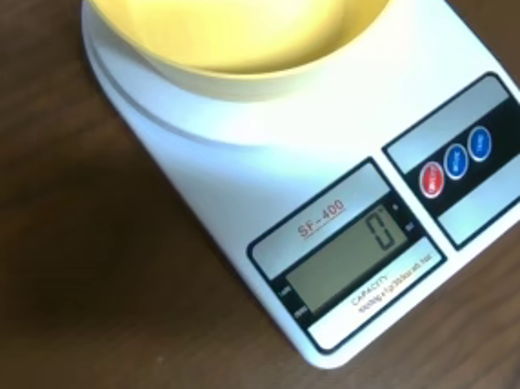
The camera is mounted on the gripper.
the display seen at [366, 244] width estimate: 18 millimetres
